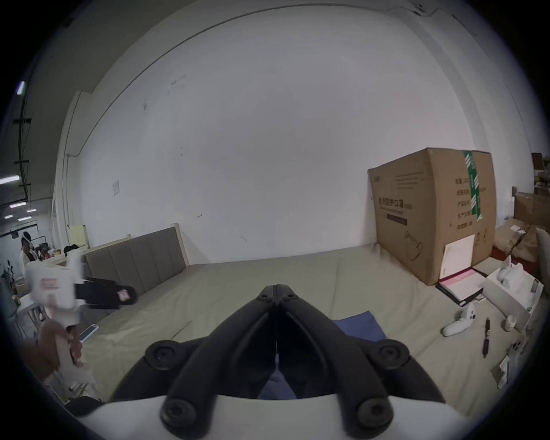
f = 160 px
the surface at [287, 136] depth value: 0.988 meters
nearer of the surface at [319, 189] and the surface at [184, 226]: the surface at [319, 189]
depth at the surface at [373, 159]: 0.905 meters
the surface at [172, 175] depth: 1.188 meters
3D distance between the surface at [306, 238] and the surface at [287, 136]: 0.696 meters
